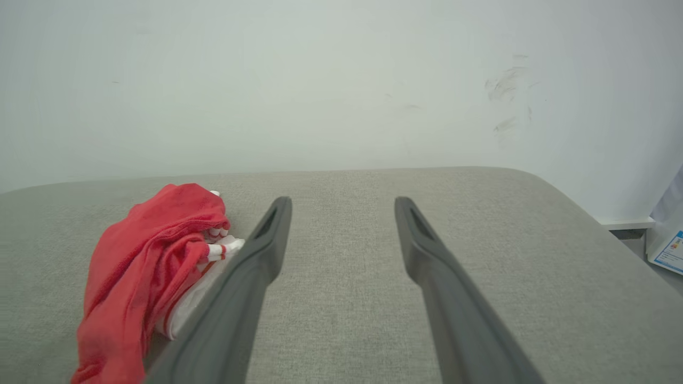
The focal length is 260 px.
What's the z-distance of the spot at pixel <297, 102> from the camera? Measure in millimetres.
Approximately 565 millimetres
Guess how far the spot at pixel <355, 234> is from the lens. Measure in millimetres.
Approximately 308 millimetres
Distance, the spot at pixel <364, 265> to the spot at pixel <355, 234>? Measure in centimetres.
Approximately 4.7 centimetres
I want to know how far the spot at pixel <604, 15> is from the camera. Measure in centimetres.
Approximately 46.2 centimetres
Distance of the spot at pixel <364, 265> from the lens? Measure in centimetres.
Approximately 26.9 centimetres
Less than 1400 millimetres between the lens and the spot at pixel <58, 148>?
Yes
